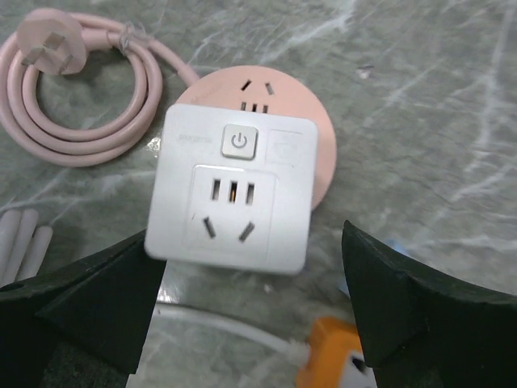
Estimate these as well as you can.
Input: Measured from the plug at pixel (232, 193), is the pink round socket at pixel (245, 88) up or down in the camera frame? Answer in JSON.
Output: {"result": "up"}
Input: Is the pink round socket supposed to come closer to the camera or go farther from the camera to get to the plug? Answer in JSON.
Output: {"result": "closer"}
